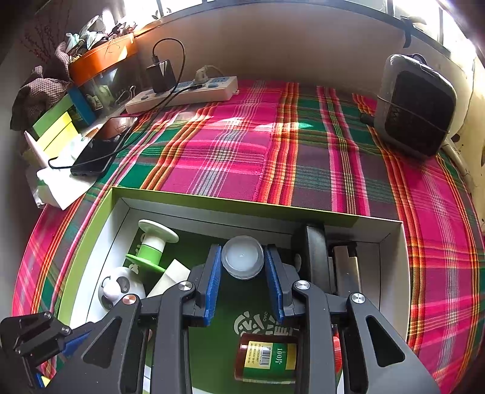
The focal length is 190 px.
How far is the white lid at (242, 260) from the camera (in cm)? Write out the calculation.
Real span: about 2.8 cm
Opposite edges: (242, 235), (242, 279)
Span in pixels = 279 - 235 = 44 px
Depth = focal length * real span / span in pixels = 190 * 2.8 / 44 = 12.1 cm
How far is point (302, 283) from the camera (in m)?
0.077
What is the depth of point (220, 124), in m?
0.238
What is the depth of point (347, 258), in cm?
10.8
